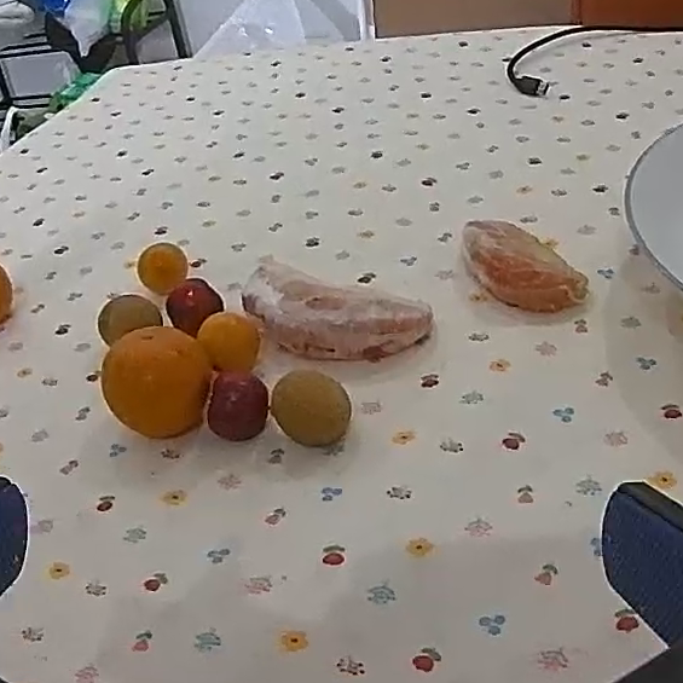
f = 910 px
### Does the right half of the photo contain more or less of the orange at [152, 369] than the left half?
less

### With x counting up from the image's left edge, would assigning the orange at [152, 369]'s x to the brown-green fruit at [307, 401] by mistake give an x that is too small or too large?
too small

